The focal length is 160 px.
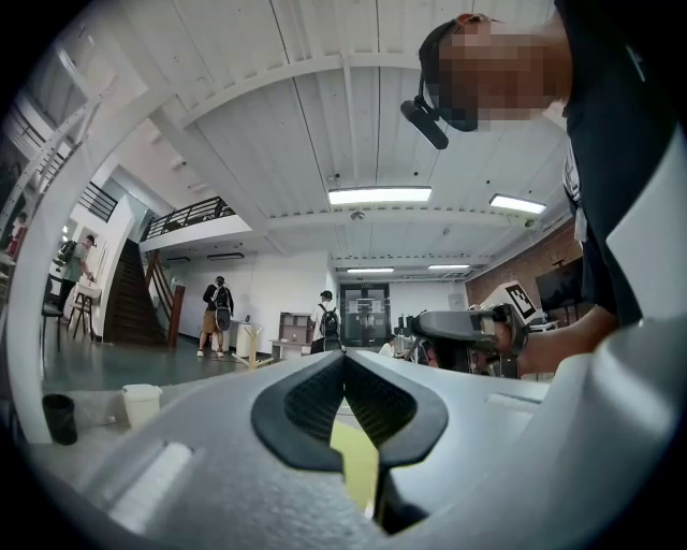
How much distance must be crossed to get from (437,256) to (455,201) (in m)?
2.43

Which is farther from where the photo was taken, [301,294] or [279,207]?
[301,294]

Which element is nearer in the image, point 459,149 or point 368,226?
point 459,149

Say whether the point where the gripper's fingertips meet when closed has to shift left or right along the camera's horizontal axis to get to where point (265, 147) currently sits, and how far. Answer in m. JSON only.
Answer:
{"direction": "left", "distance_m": 0.959}

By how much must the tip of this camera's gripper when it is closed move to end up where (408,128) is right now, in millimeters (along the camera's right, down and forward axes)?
(711, -1653, 1257)

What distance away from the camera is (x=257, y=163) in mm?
1784

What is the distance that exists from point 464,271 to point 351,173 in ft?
18.65

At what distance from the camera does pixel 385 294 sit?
19.877ft

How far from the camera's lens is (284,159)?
1770mm

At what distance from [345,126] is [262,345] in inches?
172.81

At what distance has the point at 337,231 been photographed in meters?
3.44

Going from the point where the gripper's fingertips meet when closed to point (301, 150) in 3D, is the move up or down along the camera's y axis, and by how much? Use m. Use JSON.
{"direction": "up", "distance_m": 1.540}

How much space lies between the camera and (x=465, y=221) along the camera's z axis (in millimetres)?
2550

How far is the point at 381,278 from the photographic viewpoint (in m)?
5.92

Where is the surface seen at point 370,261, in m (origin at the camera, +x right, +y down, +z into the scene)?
(0.827, -0.337, 4.826)

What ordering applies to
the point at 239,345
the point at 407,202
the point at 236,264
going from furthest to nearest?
the point at 236,264 > the point at 239,345 > the point at 407,202

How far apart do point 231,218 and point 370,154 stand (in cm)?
313.7

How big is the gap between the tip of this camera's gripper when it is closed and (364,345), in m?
6.13

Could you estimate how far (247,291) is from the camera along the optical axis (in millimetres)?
3918

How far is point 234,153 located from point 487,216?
4.42 meters

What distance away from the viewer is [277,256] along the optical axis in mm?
4181

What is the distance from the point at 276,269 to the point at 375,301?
3735 millimetres

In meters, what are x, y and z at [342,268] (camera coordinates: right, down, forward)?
(-0.015, -0.155, 5.297)

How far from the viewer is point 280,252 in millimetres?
4197

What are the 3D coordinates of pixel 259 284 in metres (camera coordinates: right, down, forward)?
(-2.206, 0.300, 3.963)

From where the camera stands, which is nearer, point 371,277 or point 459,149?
point 459,149

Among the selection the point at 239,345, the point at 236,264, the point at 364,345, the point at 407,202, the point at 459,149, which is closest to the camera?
the point at 459,149
